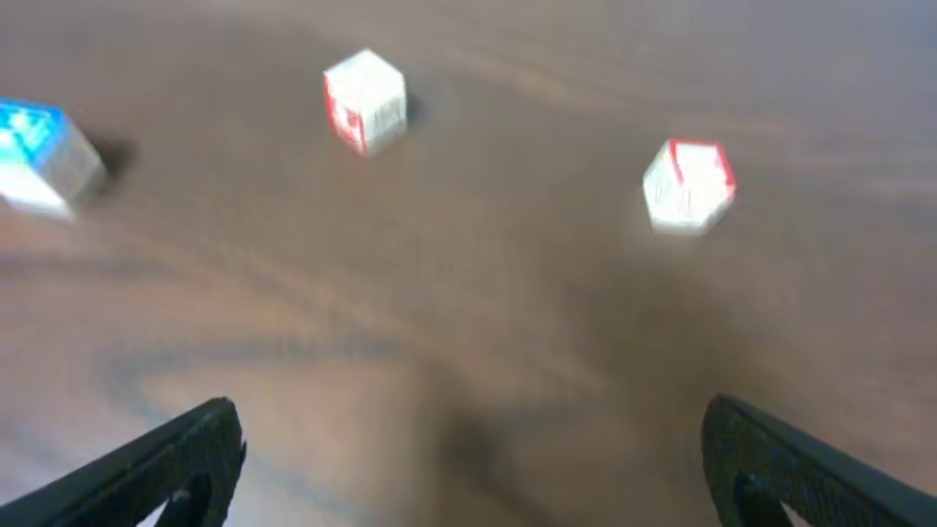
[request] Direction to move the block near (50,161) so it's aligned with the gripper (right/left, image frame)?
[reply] Right
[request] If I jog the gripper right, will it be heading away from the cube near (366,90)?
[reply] Yes
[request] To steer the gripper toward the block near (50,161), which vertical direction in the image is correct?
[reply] Up
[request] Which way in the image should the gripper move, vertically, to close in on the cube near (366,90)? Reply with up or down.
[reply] Up
